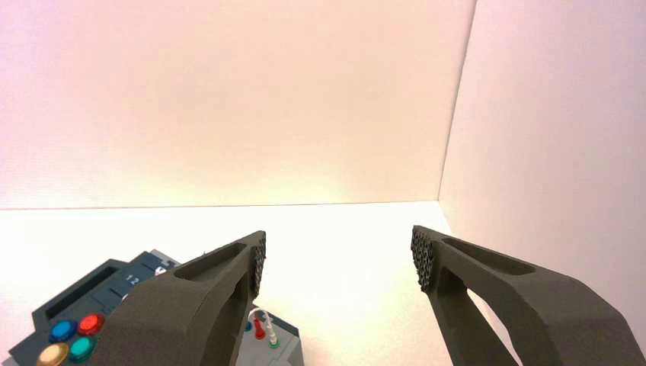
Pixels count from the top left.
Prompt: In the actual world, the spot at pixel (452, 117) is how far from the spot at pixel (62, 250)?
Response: Close to 0.851 m.

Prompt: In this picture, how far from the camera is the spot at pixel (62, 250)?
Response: The depth is 0.675 m.

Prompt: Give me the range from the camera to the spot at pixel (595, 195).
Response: Roughly 0.317 m from the viewpoint.

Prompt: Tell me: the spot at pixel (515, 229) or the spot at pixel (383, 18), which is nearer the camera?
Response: The nearer one is the spot at pixel (515, 229).

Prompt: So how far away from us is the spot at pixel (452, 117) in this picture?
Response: 0.642 m from the camera.

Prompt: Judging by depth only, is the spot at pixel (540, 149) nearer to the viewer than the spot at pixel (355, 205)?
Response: yes

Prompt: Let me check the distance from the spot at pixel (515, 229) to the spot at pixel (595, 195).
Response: Looks like 0.143 m.

